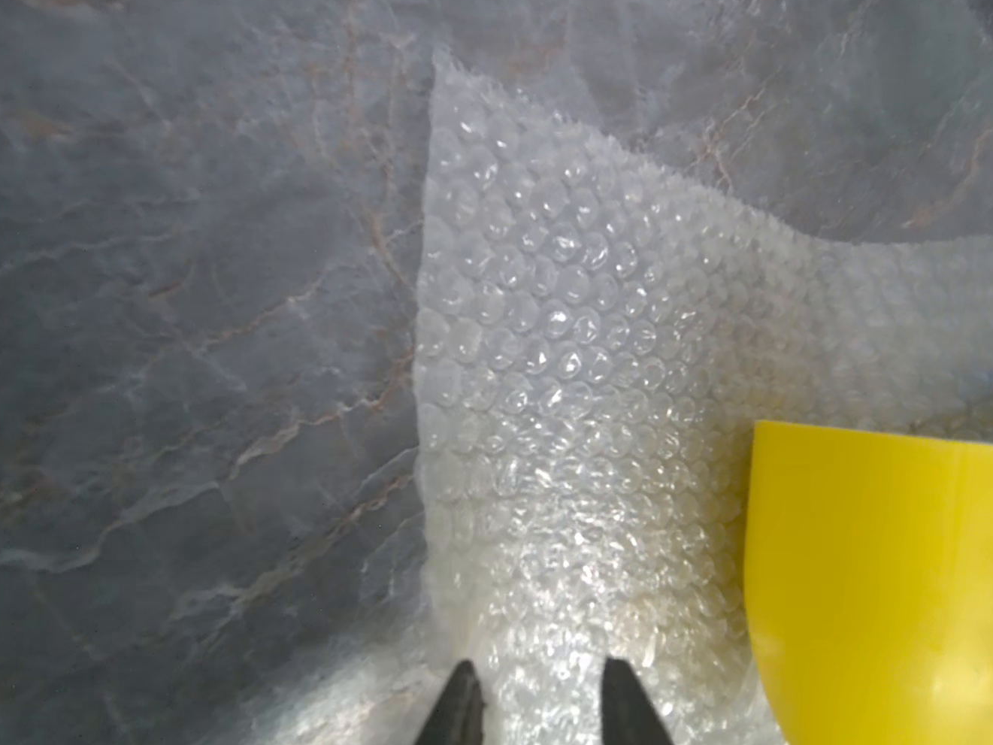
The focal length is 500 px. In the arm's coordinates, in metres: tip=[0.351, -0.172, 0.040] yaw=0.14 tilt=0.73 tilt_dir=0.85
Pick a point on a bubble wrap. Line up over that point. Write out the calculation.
Bubble wrap: pixel (632, 318)
Spot straight below the gripper: (467, 611)
Offset right in the picture ≈ 0.052 m
Offset up in the picture ≈ 0.068 m
Picture right, in the arm's axes = (cos(yaw), sin(yaw)) = (cos(0.14), sin(0.14)) = (0.990, 0.140)
Picture up, in the arm's axes = (-sin(yaw), cos(yaw)) = (-0.140, 0.990)
Move = offset right × picture right + offset up × picture up = 0.052 × (0.990, 0.140) + 0.068 × (-0.140, 0.990) = (0.042, 0.075) m
New position = tip + move = (0.351, -0.172) + (0.042, 0.075) = (0.393, -0.097) m
Length of the move = √(0.042² + 0.075²) = 0.086 m
Lined up before moving (within 0.02 m)? 0.086 ≥ 0.02, so no
